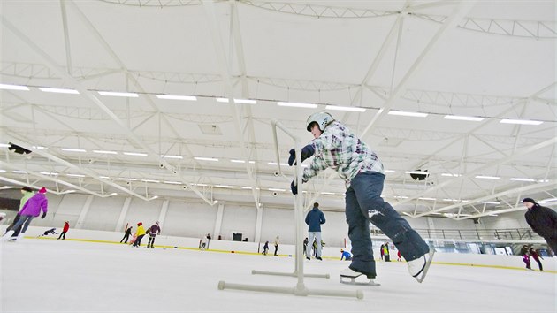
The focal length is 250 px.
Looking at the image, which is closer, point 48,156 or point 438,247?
point 48,156

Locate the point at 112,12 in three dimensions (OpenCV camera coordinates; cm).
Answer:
(-424, -367, 643)

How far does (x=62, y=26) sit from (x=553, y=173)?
24.5 metres

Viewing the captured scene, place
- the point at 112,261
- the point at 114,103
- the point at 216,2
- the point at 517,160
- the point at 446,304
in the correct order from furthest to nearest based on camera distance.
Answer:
the point at 517,160 → the point at 114,103 → the point at 216,2 → the point at 112,261 → the point at 446,304

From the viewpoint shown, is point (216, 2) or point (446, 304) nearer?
point (446, 304)

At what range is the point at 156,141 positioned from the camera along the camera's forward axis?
1362cm

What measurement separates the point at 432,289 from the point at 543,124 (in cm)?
1182

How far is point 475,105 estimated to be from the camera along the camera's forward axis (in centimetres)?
879

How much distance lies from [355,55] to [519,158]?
12195 millimetres

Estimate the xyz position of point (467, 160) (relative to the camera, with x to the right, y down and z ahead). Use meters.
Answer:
(10.09, 0.21, 13.43)

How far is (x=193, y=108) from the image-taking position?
10477 mm

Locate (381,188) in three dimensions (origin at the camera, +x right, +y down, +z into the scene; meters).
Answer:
(0.85, 0.27, 2.07)

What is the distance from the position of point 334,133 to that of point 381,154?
12321mm

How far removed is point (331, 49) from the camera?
7.17 meters

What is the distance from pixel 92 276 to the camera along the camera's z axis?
169 centimetres

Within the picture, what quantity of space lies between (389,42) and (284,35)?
2732 mm

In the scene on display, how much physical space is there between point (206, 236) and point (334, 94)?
1651 centimetres

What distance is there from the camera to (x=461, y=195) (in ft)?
67.4

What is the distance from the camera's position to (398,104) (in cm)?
930

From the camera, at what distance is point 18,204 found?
2453 centimetres

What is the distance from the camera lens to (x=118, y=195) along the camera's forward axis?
78.9ft

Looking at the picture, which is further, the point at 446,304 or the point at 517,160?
the point at 517,160

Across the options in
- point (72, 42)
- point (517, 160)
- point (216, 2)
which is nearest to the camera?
point (216, 2)
